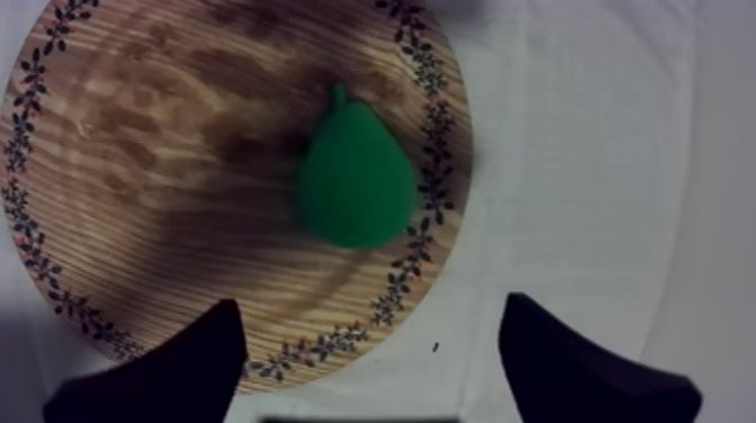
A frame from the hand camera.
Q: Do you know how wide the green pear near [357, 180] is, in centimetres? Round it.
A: About 6 cm.
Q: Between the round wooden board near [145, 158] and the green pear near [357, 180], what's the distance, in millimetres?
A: About 129 mm.
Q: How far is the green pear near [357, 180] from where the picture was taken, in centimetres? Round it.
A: About 21 cm.
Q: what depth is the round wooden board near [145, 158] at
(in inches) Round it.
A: About 9 in.
